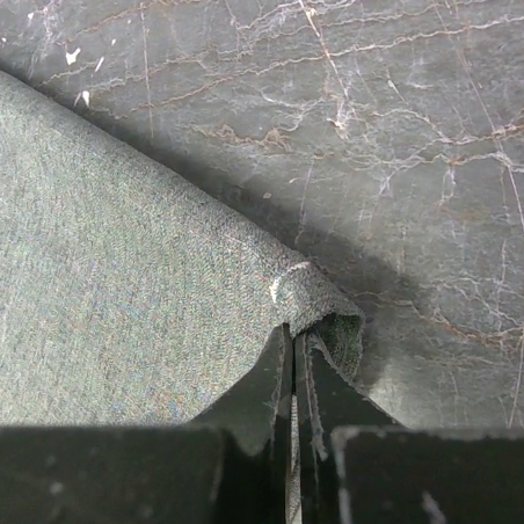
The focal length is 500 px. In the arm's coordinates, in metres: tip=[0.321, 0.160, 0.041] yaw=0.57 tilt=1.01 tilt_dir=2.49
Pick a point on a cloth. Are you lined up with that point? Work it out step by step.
Cloth: pixel (59, 292)
Going straight down, the gripper lands at: (342, 329)
Offset right in the picture ≈ -0.162 m
Offset up in the picture ≈ 0.015 m
Picture right, in the arm's axes = (cos(yaw), sin(yaw)) = (cos(0.57), sin(0.57)) = (0.842, 0.540)
Picture up, in the arm's axes = (-sin(yaw), cos(yaw)) = (-0.540, 0.842)
Move = offset right × picture right + offset up × picture up = -0.162 × (0.842, 0.540) + 0.015 × (-0.540, 0.842) = (-0.145, -0.075) m
Goal = tip + move = (0.321, 0.160) + (-0.145, -0.075) = (0.176, 0.085) m
Length of the move = √((-0.145)² + (-0.075)²) = 0.163 m
Lined up (within 0.02 m)? 0.163 ≥ 0.02, so no
